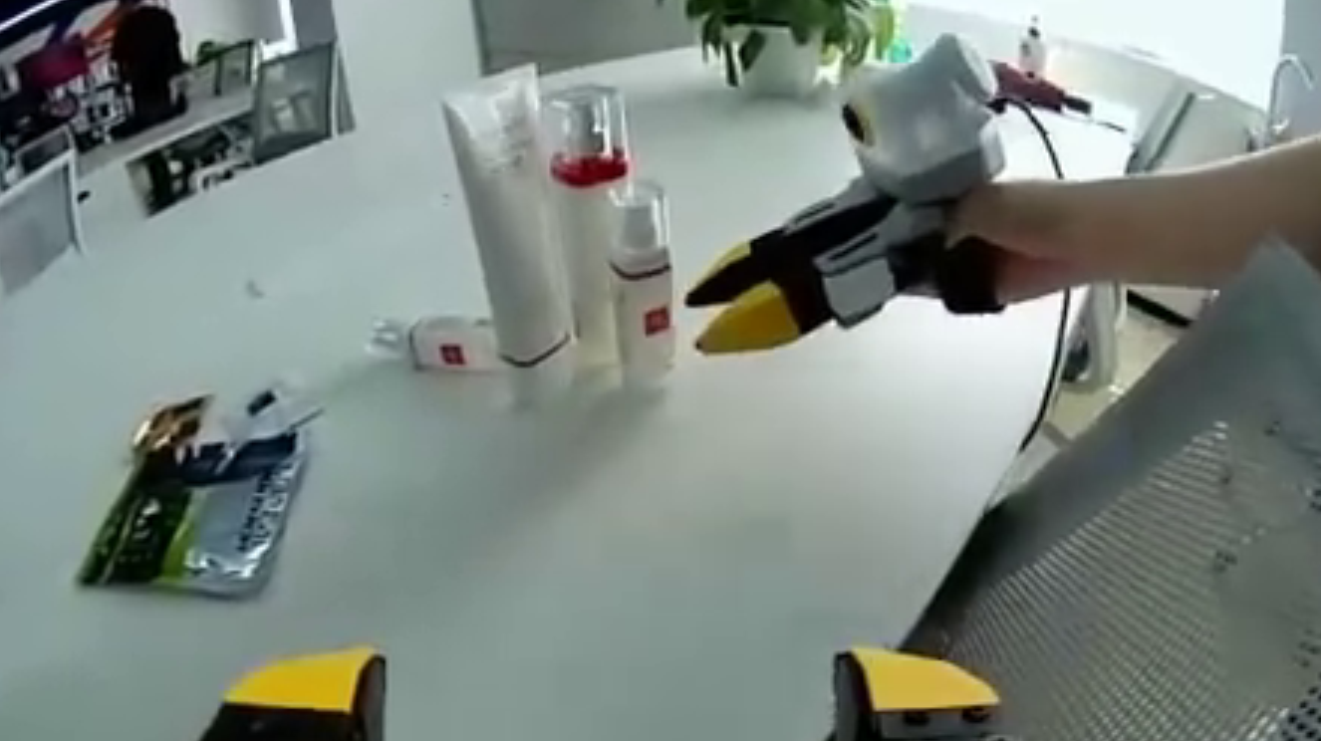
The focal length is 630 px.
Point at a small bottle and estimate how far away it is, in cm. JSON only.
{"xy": [644, 261], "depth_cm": 31.4}
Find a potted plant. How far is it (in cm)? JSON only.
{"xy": [790, 1], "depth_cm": 82.7}
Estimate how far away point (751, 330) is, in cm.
30.2
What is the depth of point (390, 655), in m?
0.240
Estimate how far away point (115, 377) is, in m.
0.444
